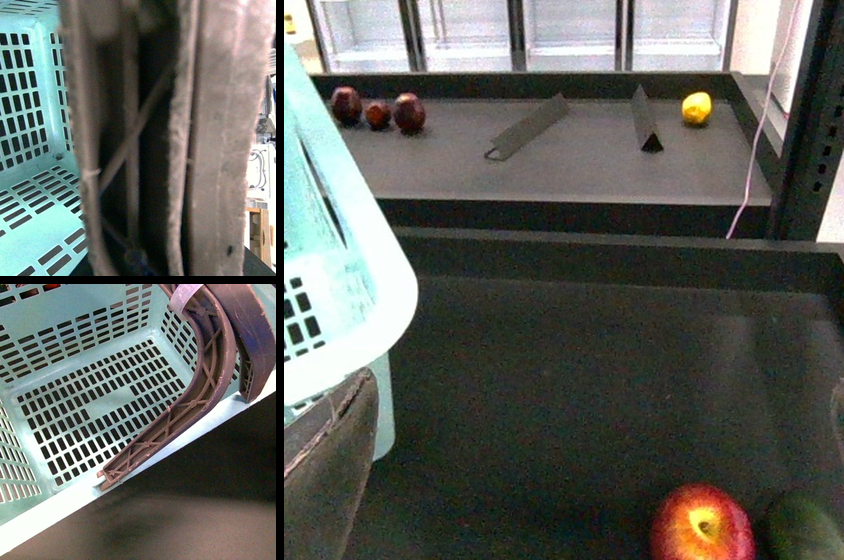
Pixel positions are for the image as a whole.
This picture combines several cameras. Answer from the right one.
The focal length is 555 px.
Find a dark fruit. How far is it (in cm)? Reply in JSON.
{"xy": [809, 551], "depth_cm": 42.6}
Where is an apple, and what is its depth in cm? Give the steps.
Location: (701, 539)
Edge pixels: (651, 539), (752, 539)
Size in the image = 752 - 651 = 101 px
Physical size ≈ 7.8 cm
Distance from the camera = focal length · physical size / size in the image = 555 · 7.8 / 101 = 42.9 cm
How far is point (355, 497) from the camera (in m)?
0.091
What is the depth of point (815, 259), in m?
0.737
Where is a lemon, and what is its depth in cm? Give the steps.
Location: (695, 106)
Edge pixels: (697, 92), (697, 127)
Size in the image = 127 - 92 = 35 px
Physical size ≈ 8.0 cm
Distance from the camera = focal length · physical size / size in the image = 555 · 8.0 / 35 = 126.9 cm
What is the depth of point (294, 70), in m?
0.346
